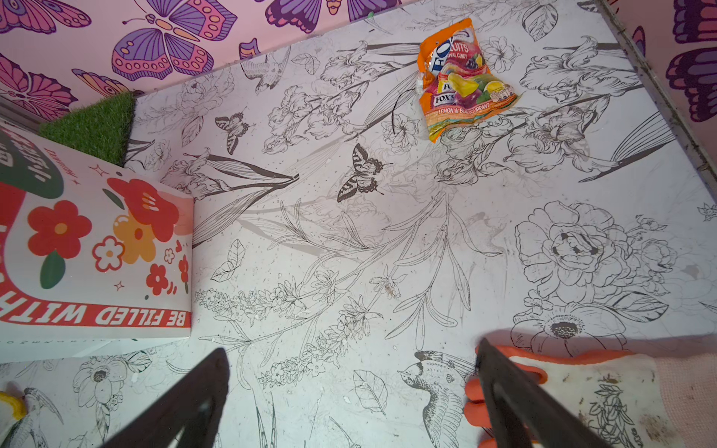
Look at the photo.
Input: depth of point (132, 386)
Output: It's roughly 35.4 cm from the lens.
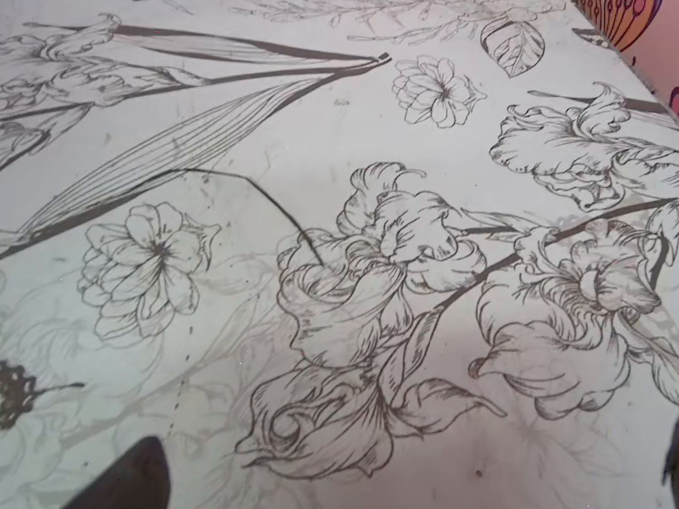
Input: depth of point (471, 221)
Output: It's roughly 23.7 cm from the lens.
